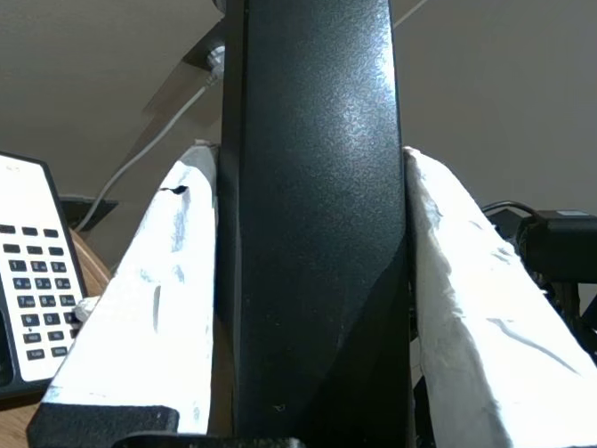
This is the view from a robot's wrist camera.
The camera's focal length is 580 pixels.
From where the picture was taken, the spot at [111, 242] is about 1077 mm away.
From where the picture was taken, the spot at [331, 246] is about 101 mm away.
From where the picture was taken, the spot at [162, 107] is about 804 mm away.
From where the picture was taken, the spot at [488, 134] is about 884 mm away.
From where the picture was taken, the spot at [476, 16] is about 917 mm away.
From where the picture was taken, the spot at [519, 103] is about 870 mm away.
